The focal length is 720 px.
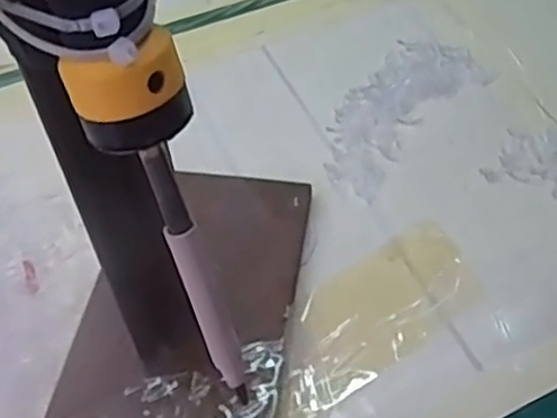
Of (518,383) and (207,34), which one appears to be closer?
(518,383)

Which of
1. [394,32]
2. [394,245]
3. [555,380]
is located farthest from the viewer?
[394,32]

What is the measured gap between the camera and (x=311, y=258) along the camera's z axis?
38.8cm

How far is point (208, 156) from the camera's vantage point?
0.434 m

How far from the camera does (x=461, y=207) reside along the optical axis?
0.399 meters

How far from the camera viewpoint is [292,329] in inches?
14.18

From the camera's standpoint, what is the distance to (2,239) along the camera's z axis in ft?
1.314

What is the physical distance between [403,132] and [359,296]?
0.117 meters

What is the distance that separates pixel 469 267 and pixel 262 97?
0.568 feet

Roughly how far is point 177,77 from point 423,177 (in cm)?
26.3

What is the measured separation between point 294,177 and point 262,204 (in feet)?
0.112

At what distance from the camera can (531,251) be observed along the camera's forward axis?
1.251 feet

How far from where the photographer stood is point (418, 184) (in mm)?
412

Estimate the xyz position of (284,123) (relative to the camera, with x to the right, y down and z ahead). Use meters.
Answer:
(0.004, -0.054, 0.448)

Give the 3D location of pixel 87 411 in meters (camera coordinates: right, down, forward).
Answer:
(-0.085, 0.090, 0.338)

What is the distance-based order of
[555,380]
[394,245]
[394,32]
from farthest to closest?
[394,32] → [394,245] → [555,380]

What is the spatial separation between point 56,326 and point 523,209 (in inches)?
10.02

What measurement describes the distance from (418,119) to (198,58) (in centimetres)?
15.5

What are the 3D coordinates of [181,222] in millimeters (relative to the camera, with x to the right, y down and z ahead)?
(-27, 3, 208)

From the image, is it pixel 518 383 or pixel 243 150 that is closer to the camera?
pixel 518 383

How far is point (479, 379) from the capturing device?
0.344 m

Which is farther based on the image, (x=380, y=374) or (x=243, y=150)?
(x=243, y=150)

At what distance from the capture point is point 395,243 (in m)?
0.390
